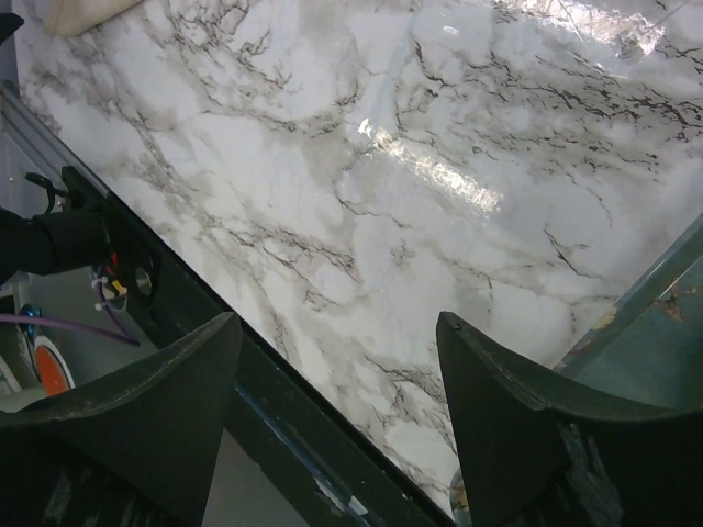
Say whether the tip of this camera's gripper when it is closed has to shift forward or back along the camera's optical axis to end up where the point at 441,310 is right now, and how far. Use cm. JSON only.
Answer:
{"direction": "forward", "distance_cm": 9.8}

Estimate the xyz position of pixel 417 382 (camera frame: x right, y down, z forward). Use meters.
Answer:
(0.040, 0.073, 0.271)

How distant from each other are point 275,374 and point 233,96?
221 millimetres

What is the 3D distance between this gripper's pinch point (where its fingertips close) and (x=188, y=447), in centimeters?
6.2

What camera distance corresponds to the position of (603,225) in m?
0.186

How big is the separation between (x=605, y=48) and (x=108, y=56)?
0.409 metres

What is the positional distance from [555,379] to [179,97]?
1.150ft

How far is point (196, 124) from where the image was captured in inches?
13.35

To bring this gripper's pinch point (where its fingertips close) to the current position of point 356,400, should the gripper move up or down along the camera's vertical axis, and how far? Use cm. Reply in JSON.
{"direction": "down", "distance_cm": 7.7}

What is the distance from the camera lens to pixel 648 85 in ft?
0.537

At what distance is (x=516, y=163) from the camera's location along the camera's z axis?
201mm

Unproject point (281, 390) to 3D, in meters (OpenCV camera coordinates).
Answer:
(-0.061, 0.105, 0.364)

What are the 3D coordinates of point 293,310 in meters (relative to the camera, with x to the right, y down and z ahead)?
(-0.046, 0.033, 0.326)

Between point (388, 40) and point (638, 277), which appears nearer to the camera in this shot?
point (638, 277)

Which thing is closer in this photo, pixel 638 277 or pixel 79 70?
pixel 638 277

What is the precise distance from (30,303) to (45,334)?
78mm

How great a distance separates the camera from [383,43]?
225mm

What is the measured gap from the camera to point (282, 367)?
1.173 ft

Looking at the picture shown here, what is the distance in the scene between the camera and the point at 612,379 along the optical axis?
7.69 inches

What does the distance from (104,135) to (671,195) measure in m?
0.474

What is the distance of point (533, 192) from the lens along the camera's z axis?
20.0 centimetres

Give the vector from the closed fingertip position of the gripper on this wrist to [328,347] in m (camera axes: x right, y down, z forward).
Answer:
(-0.012, 0.039, 0.163)

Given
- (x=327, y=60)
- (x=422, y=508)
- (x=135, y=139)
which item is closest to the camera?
(x=327, y=60)

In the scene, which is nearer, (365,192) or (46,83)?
(365,192)

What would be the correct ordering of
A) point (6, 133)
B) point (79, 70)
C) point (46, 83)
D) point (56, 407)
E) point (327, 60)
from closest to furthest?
point (56, 407)
point (327, 60)
point (79, 70)
point (46, 83)
point (6, 133)

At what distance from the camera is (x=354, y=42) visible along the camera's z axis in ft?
0.773

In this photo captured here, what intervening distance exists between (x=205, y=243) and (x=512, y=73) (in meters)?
0.278
